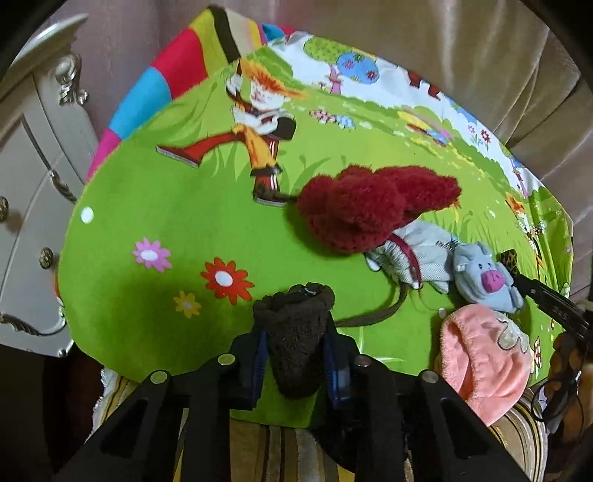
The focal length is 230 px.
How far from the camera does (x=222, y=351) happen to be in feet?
0.40

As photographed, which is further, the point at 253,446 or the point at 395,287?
the point at 395,287

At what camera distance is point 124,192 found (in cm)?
11.5

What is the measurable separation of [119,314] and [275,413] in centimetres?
10.8

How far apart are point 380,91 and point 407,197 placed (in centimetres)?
41.6

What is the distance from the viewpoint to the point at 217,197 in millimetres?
165

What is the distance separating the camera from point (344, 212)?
11.9 cm

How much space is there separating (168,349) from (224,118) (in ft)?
0.72

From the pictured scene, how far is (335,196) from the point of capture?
12.2 cm

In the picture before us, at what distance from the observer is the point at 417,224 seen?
18.2cm

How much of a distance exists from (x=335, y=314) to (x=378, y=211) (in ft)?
0.25

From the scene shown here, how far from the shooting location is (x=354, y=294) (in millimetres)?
159

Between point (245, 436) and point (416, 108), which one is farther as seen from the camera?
point (416, 108)

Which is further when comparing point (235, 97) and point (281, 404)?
point (235, 97)

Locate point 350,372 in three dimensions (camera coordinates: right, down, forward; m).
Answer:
(0.021, 0.042, 0.074)

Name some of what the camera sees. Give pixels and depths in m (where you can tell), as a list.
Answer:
- brown-and-cream striped cushion (282, 448): 0.096 m
- cream carved drawer cabinet (26, 185)
- dark brown fuzzy mitten (294, 333): 0.104 m
- thin brown cord (374, 315)
- salmon-pink fleece hat (485, 355)

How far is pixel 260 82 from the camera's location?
254 mm

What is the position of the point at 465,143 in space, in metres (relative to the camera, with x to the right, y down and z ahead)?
(0.417, -0.273, 0.382)
